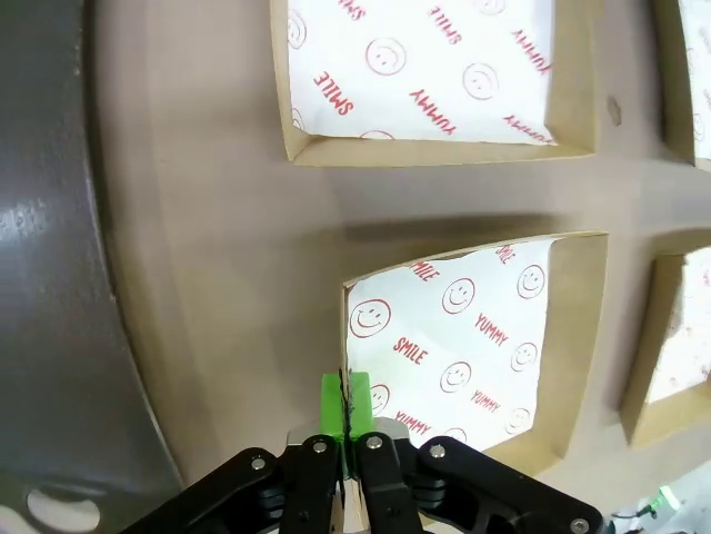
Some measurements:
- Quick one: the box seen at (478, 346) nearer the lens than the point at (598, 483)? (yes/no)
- Yes.
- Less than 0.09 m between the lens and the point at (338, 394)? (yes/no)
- No.
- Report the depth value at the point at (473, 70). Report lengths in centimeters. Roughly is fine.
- ~16 cm.
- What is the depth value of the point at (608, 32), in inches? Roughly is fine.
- ~6 in.
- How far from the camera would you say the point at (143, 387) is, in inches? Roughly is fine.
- ~8 in.
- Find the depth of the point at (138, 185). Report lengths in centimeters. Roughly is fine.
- ~17 cm.
